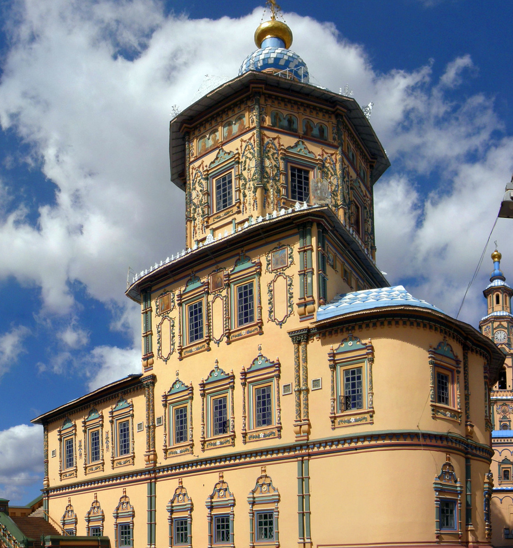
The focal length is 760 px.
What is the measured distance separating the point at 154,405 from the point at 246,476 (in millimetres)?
7224

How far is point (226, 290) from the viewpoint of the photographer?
30962 millimetres

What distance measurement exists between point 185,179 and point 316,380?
14973mm

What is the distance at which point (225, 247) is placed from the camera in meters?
31.2

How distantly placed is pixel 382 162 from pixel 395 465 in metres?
18.9

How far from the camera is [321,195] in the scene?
32.2 meters

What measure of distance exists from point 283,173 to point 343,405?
442 inches

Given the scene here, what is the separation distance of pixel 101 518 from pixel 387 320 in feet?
60.8

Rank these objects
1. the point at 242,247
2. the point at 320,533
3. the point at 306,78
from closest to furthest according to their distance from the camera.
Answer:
the point at 320,533, the point at 242,247, the point at 306,78

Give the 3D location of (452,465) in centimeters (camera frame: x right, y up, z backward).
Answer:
(680, -664, -2610)

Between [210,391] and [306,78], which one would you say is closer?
[210,391]

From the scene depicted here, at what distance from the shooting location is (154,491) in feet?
108

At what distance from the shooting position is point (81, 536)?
115ft

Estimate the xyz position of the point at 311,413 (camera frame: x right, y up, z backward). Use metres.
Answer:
(1.93, -4.94, -26.81)

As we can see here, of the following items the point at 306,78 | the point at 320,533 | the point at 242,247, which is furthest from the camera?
the point at 306,78

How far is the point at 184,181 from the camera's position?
3987 centimetres

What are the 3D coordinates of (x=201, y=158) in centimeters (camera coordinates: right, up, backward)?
(-257, 541, -3548)

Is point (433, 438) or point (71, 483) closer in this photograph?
point (433, 438)

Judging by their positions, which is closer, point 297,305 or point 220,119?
point 297,305

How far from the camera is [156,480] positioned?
32931 mm

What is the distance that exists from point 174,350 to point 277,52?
50.1 ft

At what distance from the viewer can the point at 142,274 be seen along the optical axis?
3506cm

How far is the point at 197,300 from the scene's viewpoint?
1278 inches
